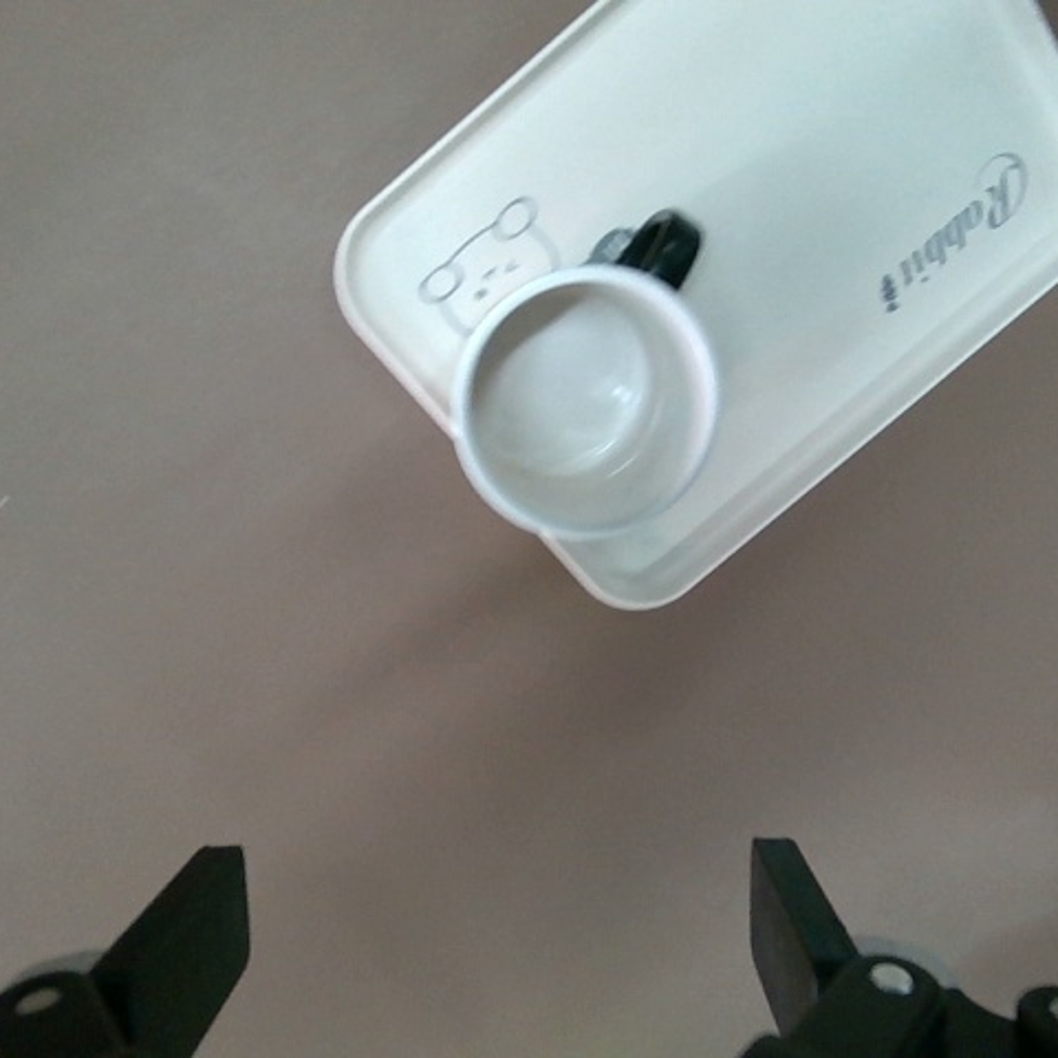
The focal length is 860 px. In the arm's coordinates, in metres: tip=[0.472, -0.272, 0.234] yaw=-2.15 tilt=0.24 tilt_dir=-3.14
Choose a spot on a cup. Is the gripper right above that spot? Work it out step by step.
Cup: at (587, 375)
Spot straight below the gripper: (463, 526)
Error right in the picture ≈ 0.058 m
Error up in the picture ≈ 0.067 m
Picture right, in the arm's axes = (cos(yaw), sin(yaw)) = (cos(-2.15), sin(-2.15)) = (-0.547, -0.837)
Picture up, in the arm's axes = (-sin(yaw), cos(yaw)) = (0.837, -0.547)
Move = error right · picture right + error up · picture up = 0.058 · (-0.547, -0.837) + 0.067 · (0.837, -0.547) = (0.024, -0.085) m
Target = tip + move = (0.472, -0.272) + (0.024, -0.085) = (0.496, -0.357) m
Length of the move = √(0.024² + (-0.085)²) = 0.088 m
Lined up (within 0.02 m)? 0.088 ≥ 0.02, so no
